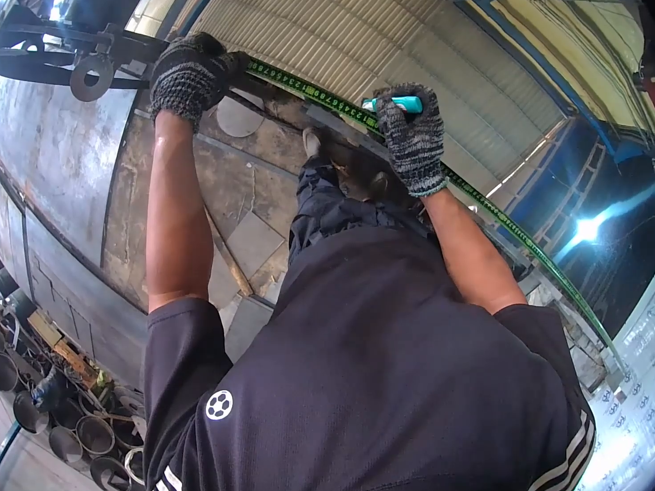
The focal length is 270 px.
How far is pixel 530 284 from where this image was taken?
4.991ft

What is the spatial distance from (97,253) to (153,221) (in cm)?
217.8

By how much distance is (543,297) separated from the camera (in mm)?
1602

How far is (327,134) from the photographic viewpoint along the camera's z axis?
126.6 centimetres

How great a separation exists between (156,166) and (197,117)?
0.247 ft

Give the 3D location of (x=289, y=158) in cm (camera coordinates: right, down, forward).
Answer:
(-19.5, -44.3, 133.3)

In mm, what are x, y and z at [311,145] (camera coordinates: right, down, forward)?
(-75, -480, 1242)

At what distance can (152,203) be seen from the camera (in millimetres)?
272

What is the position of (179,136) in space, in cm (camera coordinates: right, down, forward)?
(-16.3, -11.9, 25.0)

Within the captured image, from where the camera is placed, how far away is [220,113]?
1.211m

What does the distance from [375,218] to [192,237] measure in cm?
42.1

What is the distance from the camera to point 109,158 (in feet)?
4.353

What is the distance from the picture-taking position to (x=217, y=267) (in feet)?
5.225

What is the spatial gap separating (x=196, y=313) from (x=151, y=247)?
104 mm

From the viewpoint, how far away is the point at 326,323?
21.6 cm

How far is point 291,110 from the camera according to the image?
48.21 inches

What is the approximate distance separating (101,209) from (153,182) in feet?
6.284
